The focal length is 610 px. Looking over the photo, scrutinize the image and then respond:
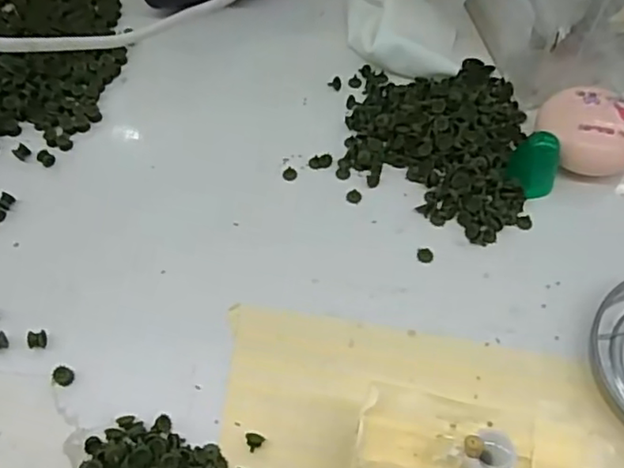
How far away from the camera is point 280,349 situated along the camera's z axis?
0.860ft

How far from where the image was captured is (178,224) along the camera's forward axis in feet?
0.957

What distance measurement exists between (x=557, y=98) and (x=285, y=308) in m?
0.168

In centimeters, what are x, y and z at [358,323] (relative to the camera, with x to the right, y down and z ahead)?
(2.0, 3.9, 26.8)

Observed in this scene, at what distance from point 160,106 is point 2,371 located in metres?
0.157

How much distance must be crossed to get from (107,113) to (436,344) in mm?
209

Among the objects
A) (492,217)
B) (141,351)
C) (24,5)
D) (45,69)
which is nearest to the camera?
(141,351)

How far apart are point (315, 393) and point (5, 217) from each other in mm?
175

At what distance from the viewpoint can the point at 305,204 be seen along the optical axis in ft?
0.984

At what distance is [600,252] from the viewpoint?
283 mm

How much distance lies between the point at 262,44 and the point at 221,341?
0.599ft

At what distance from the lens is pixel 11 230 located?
29.1 centimetres

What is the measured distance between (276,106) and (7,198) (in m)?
0.146

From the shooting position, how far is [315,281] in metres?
0.279

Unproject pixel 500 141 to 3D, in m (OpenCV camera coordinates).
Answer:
(0.093, -0.046, 0.311)

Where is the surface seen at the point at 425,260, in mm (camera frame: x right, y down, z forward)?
(52, 12, 284)

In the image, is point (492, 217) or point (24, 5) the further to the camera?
point (24, 5)

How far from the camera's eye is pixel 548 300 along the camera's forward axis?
0.897ft

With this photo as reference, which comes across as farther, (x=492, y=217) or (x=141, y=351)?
(x=492, y=217)

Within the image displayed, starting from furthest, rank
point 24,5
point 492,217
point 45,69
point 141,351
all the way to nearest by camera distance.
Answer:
point 24,5, point 45,69, point 492,217, point 141,351

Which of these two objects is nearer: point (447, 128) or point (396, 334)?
point (396, 334)

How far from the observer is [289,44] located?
358 millimetres

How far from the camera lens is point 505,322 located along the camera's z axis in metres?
0.269
